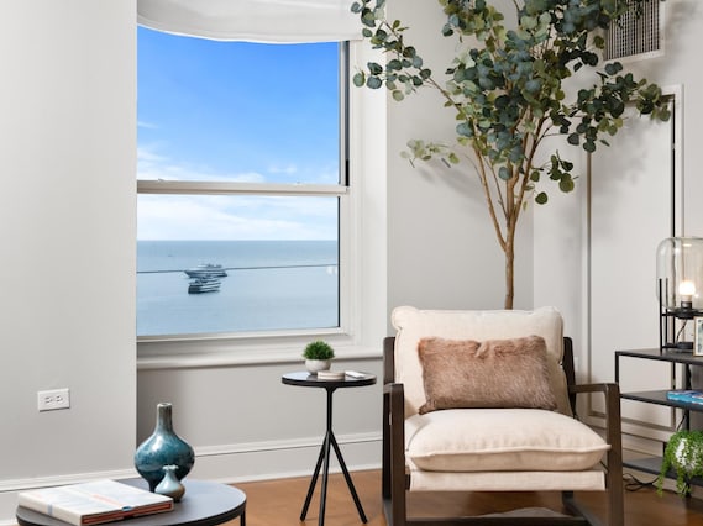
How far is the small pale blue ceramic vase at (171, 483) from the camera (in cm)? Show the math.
Edges: (176, 466), (165, 496)
Actual size ≈ 8.4 cm
Size in pixels = √((176 − 165)² + (496 − 466)²) = 32 px
Focal length ≈ 960 px
Distance = focal length × actual size ÷ size in pixels = 960 × 8.4 ÷ 32 = 252.0 cm
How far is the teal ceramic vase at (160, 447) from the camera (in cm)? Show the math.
Edges: (157, 404), (190, 472)
Actual size ≈ 20.0 cm
Size in pixels = √((190 − 157)² + (472 − 404)²) = 76 px
Distance = focal length × actual size ÷ size in pixels = 960 × 20.0 ÷ 76 = 252.6 cm
